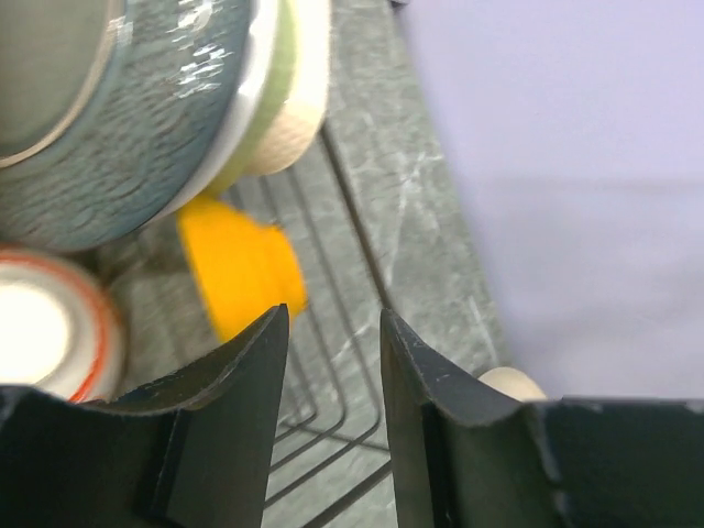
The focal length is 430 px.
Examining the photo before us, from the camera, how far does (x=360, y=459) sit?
35.6 centimetres

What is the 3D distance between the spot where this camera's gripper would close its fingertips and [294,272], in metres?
0.095

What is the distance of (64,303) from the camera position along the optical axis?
0.197 m

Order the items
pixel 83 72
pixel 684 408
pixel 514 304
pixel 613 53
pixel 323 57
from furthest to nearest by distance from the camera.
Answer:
pixel 514 304 > pixel 613 53 > pixel 323 57 > pixel 83 72 > pixel 684 408

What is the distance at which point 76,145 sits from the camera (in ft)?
0.543

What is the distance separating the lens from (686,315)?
0.420 meters

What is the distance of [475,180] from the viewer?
56.0 cm

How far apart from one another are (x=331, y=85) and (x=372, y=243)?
174 mm

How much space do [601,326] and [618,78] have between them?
0.854 ft

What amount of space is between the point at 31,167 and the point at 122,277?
0.119m

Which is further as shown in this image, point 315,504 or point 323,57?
point 315,504

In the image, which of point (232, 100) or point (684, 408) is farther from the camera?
point (232, 100)

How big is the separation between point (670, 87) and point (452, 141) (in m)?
0.238

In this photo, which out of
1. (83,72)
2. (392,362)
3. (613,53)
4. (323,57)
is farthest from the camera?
(613,53)

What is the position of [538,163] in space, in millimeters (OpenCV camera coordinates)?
(217, -119, 495)

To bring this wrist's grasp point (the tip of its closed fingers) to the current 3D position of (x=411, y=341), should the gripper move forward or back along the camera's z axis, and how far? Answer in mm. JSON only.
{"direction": "back", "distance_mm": 39}

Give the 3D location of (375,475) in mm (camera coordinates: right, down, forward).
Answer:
(21, 176, 361)

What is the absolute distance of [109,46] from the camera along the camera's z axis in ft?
0.484

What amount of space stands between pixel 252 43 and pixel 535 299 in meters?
0.472

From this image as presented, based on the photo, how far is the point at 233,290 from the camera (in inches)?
8.13

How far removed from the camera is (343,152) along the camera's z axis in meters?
0.435

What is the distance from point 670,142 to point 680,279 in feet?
0.436

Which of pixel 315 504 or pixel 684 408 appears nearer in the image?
pixel 684 408

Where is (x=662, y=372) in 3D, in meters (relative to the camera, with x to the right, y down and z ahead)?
(0.327, 0.111, 0.446)

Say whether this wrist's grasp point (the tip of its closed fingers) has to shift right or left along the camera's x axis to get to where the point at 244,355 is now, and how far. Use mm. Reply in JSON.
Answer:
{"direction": "left", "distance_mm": 18}

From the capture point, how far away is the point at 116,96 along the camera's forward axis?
0.155 meters

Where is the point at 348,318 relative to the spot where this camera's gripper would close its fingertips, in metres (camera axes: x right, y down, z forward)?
(0.004, 0.028, 0.237)
